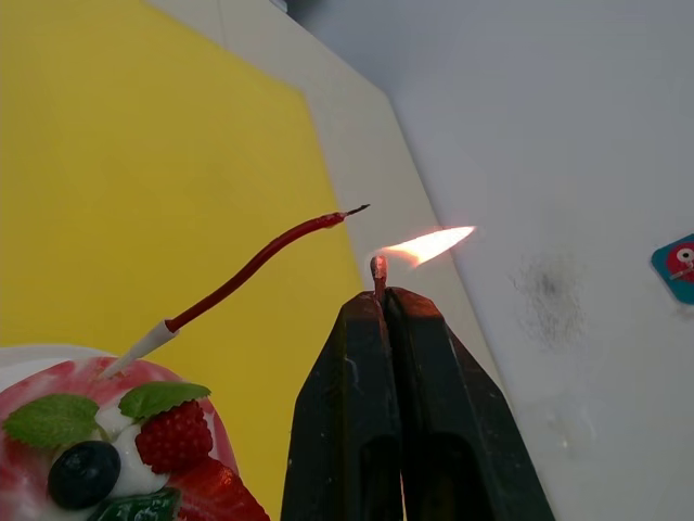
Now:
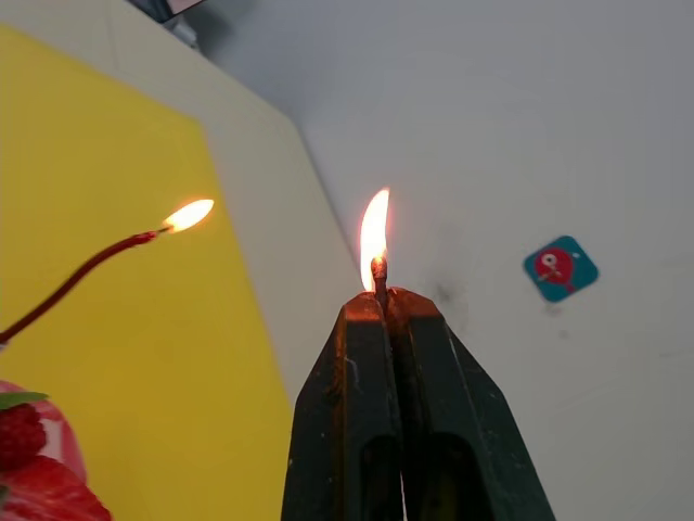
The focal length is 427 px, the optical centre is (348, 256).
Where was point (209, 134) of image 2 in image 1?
[312, 108]
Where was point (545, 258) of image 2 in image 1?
[681, 254]
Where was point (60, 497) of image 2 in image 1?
[229, 507]
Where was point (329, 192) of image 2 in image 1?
[423, 172]
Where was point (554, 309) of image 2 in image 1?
[688, 313]
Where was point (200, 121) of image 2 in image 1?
[302, 94]
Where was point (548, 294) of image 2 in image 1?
[679, 294]
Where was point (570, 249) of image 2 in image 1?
out of view
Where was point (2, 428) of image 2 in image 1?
[176, 427]
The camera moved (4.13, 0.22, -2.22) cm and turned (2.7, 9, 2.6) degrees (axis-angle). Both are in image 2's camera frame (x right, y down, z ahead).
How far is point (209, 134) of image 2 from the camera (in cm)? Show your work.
In image 1: (312, 108)
Lens distortion: small
With the camera's turn undone = (312, 108) rotated by (-2.7, -9, -2.6) degrees = (238, 130)
Shift in x = 238 - 209 = 29 px
Pixels from centre = 238 - 348 = -110 px
Depth = (focal length * move right - pixels from centre * move ahead) / shift = (427 * 4.13 - (-110) * (-2.22)) / 29 = (1763.51 - 244.2) / 29 = 1519.31 / 29 = 52.4 cm
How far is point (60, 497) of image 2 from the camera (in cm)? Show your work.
In image 1: (229, 507)
Lens distortion: small
With the camera's turn undone = (229, 507) rotated by (-2.7, -9, -2.6) degrees = (161, 558)
Shift in x = 161 - 60 = 101 px
Pixels from centre = 161 - 348 = -187 px
Depth = (focal length * move right - pixels from centre * move ahead) / shift = (427 * 4.13 - (-187) * (-2.22)) / 101 = (1763.51 - 415.14) / 101 = 1348.37 / 101 = 13.4 cm
